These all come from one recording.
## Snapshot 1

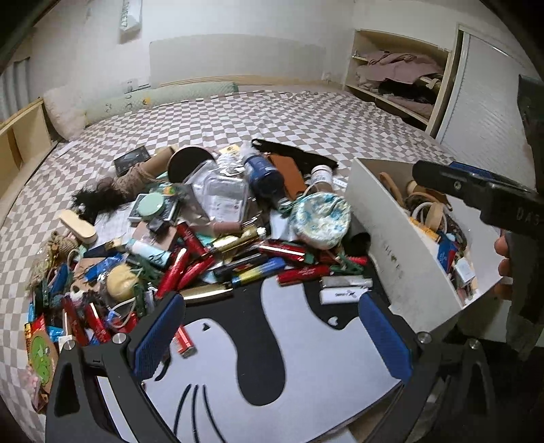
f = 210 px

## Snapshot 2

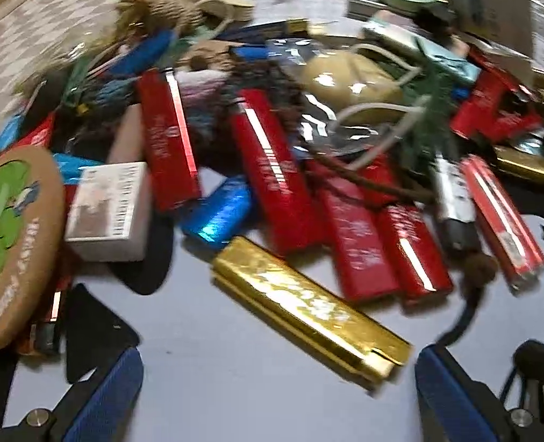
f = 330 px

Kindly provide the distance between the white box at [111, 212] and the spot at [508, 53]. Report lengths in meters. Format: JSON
{"value_m": 0.299}
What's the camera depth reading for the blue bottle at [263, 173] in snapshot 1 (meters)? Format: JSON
{"value_m": 0.323}
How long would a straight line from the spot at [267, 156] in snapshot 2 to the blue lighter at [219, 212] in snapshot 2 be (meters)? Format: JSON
{"value_m": 0.031}
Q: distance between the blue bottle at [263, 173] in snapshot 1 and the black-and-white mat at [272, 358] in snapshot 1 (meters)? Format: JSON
{"value_m": 0.264}
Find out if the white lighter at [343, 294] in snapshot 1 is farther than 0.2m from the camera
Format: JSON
{"value": true}
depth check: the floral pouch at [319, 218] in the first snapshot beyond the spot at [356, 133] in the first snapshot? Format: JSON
{"value": false}
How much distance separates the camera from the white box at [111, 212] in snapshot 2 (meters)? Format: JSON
{"value_m": 0.121}
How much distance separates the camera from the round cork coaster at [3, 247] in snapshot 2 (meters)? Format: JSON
{"value_m": 0.103}
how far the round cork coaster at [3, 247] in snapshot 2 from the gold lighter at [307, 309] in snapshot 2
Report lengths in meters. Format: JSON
{"value_m": 0.124}
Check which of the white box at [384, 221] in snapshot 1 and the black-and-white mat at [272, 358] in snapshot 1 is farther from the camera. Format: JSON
{"value": "white box"}
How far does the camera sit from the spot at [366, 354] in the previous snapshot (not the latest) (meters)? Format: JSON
{"value_m": 0.218}
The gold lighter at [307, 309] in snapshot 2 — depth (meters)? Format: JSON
{"value_m": 0.111}
